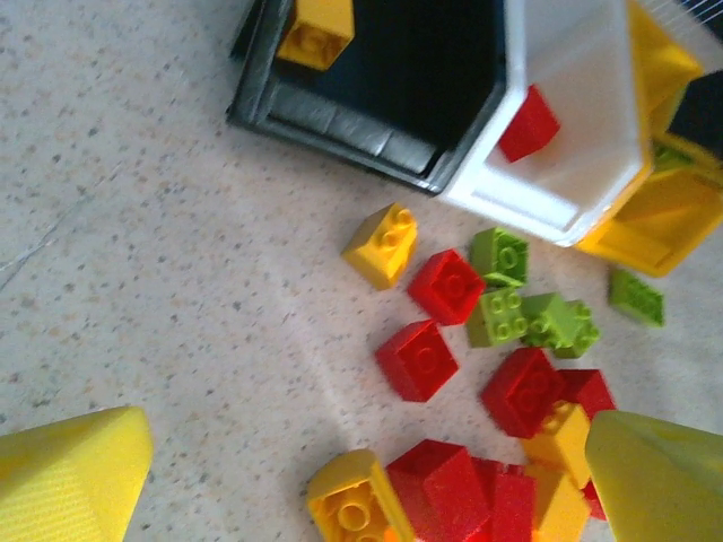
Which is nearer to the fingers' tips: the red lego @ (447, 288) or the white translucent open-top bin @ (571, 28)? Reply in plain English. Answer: The answer is the red lego.
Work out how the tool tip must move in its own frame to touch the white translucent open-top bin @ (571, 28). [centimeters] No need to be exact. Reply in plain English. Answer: You'd move 15 centimeters right, 9 centimeters up and 31 centimeters forward.
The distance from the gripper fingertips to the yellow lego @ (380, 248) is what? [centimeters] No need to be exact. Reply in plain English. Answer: About 13 centimeters straight-line.
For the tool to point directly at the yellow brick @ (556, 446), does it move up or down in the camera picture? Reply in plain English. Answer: Down from the camera's view.
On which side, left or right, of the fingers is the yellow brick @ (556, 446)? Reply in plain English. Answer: Looks like right.
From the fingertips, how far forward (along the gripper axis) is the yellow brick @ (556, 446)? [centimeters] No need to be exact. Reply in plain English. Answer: Estimated 12 centimeters.
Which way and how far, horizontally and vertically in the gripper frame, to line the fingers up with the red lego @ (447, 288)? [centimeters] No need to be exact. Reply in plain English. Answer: Aligning the claw with the red lego @ (447, 288) in gripper coordinates takes 4 centimeters right and 5 centimeters down.
